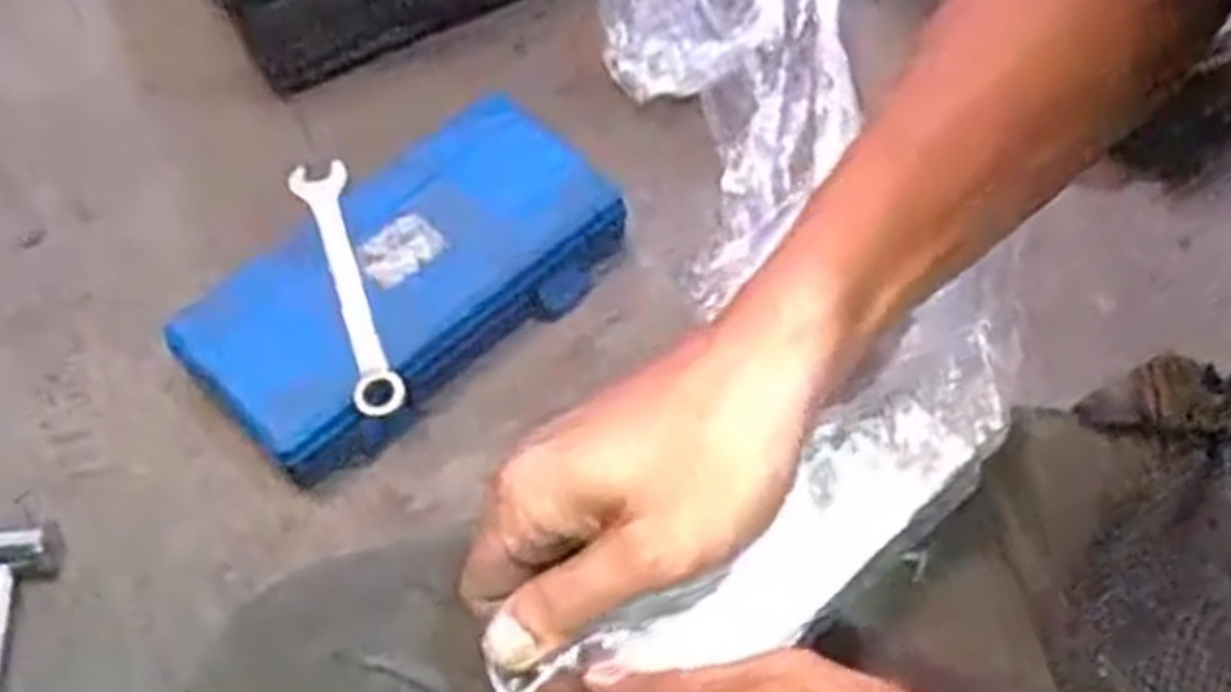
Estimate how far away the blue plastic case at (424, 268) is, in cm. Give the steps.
Edge pixels: (228, 416), (584, 155)
True size ≈ 26.7 cm
Size in pixels = √((584 - 228)² + (416 - 155)²) = 441 px
Focal length ≈ 1240 px
Depth = focal length × true size / size in pixels = 1240 × 26.7 / 441 = 75.1 cm
